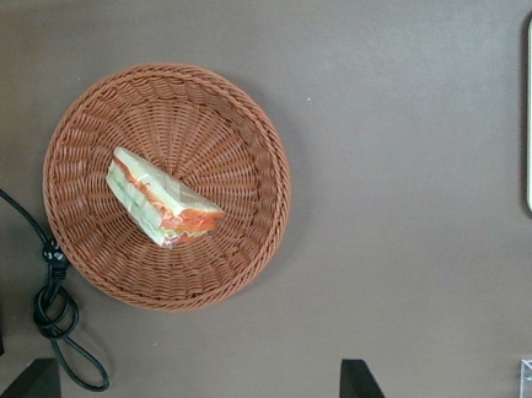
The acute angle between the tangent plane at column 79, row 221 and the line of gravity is 33°.
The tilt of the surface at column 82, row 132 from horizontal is 58°.
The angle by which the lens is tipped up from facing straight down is 10°.
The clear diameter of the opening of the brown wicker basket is 27.2 cm.
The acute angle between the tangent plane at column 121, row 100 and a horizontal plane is 57°.
